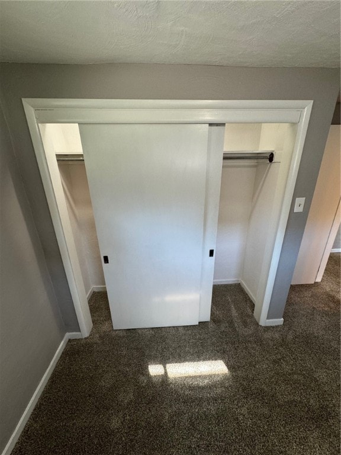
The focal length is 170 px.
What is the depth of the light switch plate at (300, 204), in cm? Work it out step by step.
Opposite edges: (300, 197), (298, 212)
Actual span ~ 12.6 cm
Span in the image = sqrt((300 - 298)**2 + (212 - 197)**2) = 15 px
Distance = focal length * actual span / span in the image = 170 * 12.6 / 15 = 142.8 cm
